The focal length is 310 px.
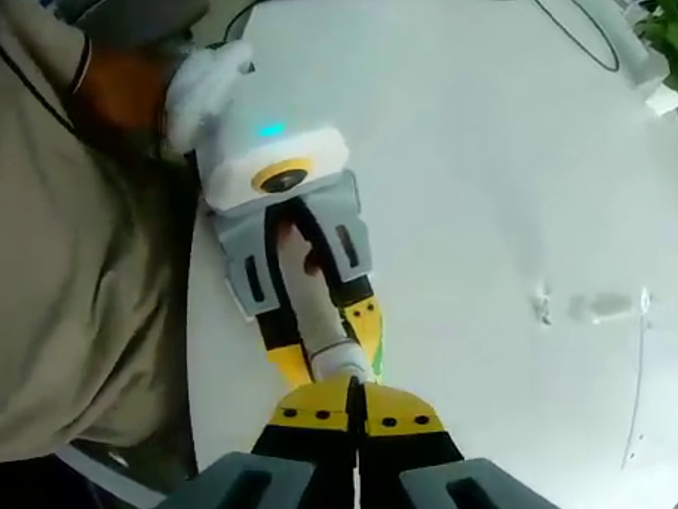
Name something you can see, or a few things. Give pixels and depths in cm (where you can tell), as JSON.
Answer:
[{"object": "broad white desk", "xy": [512, 162], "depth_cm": 29.3}, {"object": "beige garment", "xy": [24, 264]}]

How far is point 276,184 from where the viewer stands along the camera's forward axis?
13.2 centimetres

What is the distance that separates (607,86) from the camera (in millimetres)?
377

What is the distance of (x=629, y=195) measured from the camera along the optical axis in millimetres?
328

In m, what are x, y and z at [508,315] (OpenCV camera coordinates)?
(0.158, 0.060, 0.263)

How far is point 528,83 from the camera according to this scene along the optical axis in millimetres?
324

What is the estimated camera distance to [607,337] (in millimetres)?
279

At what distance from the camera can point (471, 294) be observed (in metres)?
0.26

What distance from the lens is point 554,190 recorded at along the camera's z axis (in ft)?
0.98

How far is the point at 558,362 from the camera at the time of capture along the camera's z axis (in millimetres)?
263

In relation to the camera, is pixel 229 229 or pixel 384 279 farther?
pixel 384 279

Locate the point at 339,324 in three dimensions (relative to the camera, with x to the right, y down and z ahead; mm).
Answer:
(0, 54, 241)

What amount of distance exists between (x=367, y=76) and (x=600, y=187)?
346 mm

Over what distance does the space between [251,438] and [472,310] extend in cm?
21.6

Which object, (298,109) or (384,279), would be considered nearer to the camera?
(298,109)

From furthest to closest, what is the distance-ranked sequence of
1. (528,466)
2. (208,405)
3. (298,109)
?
1. (528,466)
2. (208,405)
3. (298,109)

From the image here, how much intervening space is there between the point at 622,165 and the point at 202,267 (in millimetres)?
590

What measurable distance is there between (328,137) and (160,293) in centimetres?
21.5
